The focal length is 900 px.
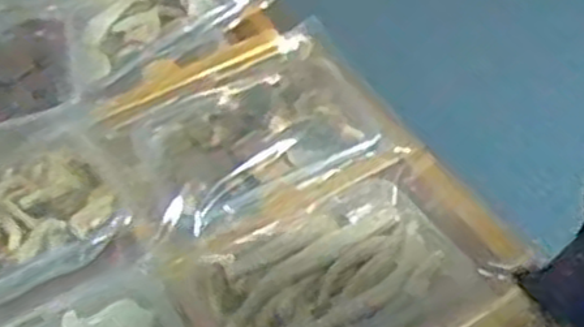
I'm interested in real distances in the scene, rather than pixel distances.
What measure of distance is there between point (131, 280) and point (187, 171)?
95 millimetres

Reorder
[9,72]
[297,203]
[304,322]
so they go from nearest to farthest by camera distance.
1. [304,322]
2. [297,203]
3. [9,72]

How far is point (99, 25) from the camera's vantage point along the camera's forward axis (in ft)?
2.406

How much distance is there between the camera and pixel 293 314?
53.8 cm

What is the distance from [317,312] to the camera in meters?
0.537

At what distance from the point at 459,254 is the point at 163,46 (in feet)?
0.989

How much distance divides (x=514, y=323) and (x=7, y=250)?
0.323 meters

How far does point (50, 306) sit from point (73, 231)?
5.8cm

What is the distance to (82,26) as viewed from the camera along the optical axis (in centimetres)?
73.2

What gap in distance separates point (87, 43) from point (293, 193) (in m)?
0.230

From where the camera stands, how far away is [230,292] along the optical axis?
0.552 meters

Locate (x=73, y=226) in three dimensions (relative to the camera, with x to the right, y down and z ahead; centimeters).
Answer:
(-14.3, 4.1, 59.2)

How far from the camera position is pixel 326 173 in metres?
0.614

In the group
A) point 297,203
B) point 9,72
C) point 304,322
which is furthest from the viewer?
point 9,72

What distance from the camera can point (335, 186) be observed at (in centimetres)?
61.0

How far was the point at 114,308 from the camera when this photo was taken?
0.546m

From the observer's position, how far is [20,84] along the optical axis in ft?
2.245

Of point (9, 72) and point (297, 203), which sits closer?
point (297, 203)

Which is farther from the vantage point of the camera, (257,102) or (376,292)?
(257,102)

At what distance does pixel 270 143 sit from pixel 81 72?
0.563 ft

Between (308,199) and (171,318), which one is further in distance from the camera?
(308,199)

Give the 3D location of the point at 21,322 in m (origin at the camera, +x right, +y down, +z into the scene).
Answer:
(-0.166, 0.097, 0.551)

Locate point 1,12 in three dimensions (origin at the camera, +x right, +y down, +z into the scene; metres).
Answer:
(-0.239, -0.125, 0.750)
